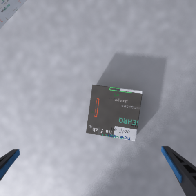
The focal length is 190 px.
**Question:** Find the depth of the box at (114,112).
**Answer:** ~25.1 cm

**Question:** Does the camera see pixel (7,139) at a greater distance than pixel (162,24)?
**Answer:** yes

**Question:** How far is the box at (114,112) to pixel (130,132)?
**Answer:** ~3.3 cm

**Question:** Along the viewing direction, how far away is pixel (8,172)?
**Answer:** ~30.7 cm

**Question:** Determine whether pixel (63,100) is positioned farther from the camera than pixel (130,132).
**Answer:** yes

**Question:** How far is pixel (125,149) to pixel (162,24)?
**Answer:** ~18.1 cm

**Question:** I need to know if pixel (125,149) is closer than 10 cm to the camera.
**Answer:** no

